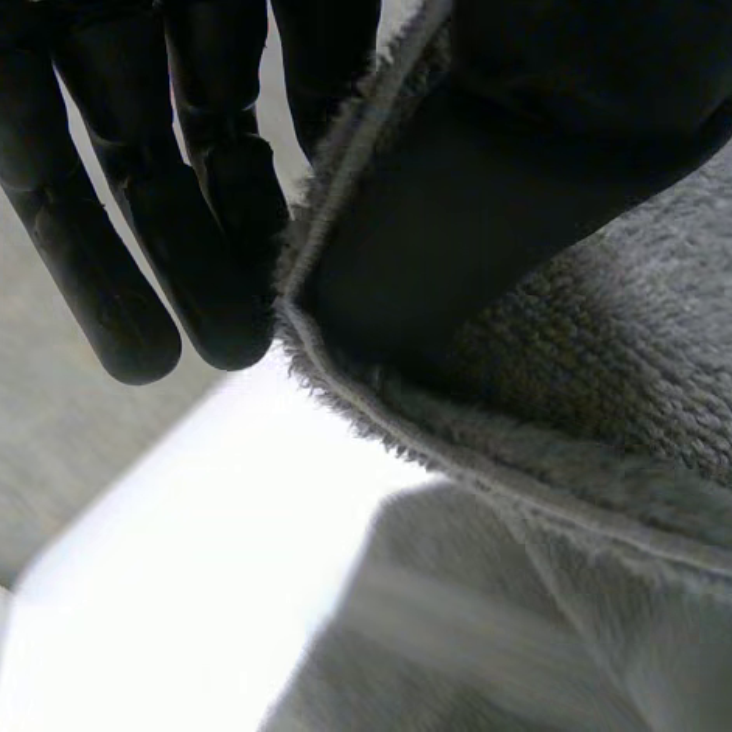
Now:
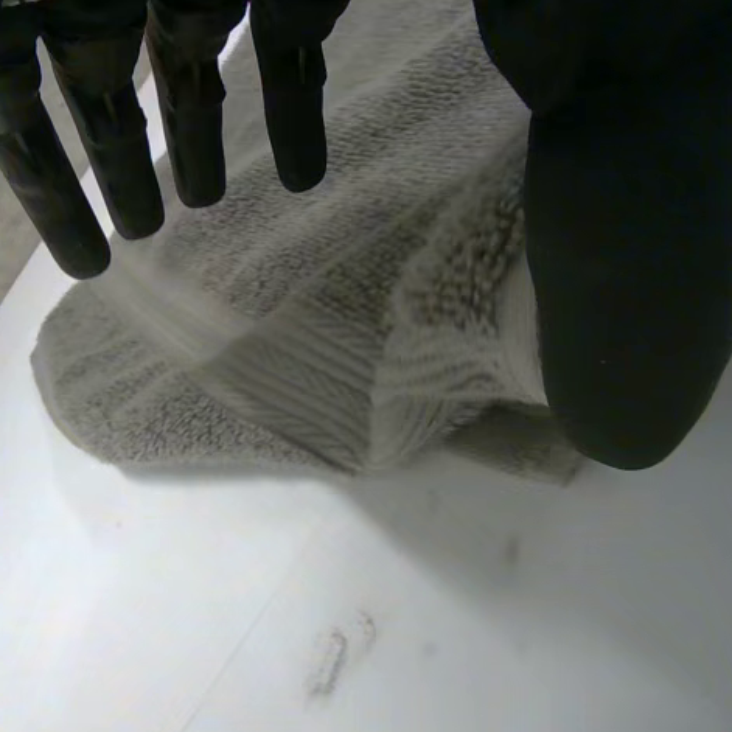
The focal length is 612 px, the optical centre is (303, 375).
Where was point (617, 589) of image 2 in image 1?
out of view
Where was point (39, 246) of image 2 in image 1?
[182, 420]
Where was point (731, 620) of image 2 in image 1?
out of view
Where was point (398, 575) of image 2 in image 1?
out of view
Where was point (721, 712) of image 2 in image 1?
out of view
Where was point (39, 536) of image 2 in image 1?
[159, 694]
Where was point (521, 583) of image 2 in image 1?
out of view
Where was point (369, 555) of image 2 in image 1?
out of view
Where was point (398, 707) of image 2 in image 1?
out of view
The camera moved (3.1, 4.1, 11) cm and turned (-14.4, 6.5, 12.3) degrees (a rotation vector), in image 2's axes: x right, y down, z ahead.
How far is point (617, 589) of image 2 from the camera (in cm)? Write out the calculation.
Same point in image 1: out of view, so can't triangulate
Depth ≈ 11.6 cm
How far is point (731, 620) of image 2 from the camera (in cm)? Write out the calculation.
Same point in image 1: out of view, so can't triangulate
Depth ≈ 10.3 cm
